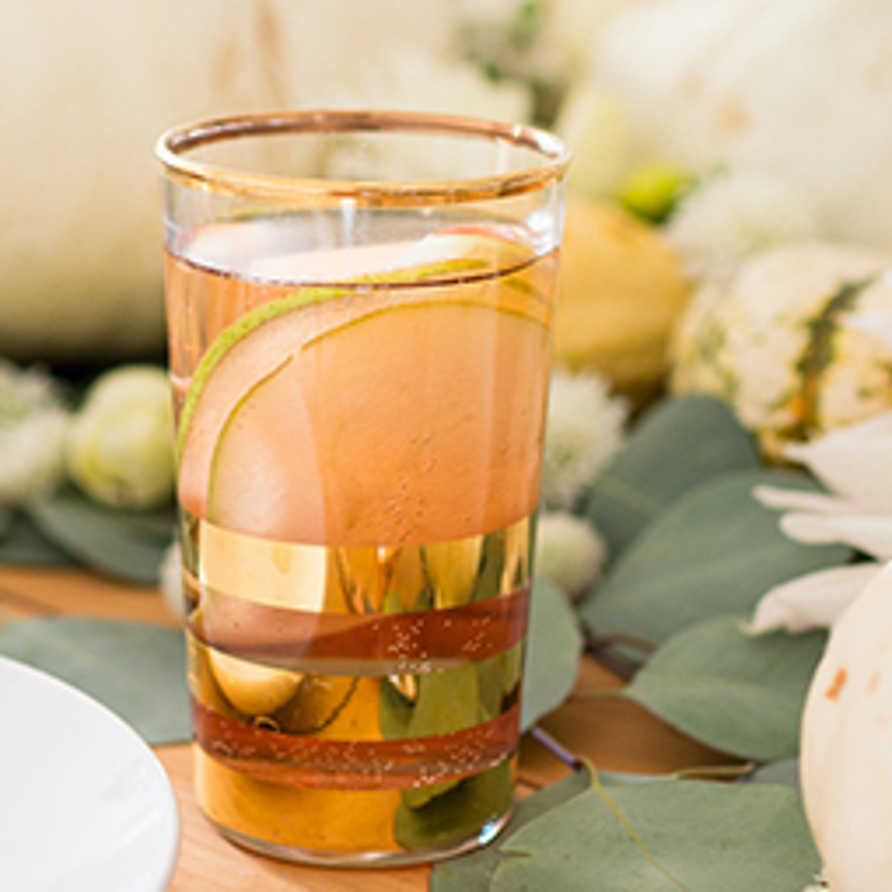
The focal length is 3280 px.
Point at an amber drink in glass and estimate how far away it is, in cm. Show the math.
Location: (358, 470)
Edges: (351, 862), (365, 120)
Apparent size = √((365 − 351)² + (862 − 120)²) = 742 px
True size ≈ 12.0 cm
Distance from the camera = focal length × true size ÷ apparent size = 3280 × 12.0 ÷ 742 = 53.0 cm
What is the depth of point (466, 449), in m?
0.522
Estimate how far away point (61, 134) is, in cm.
79.1
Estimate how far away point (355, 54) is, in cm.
83.7
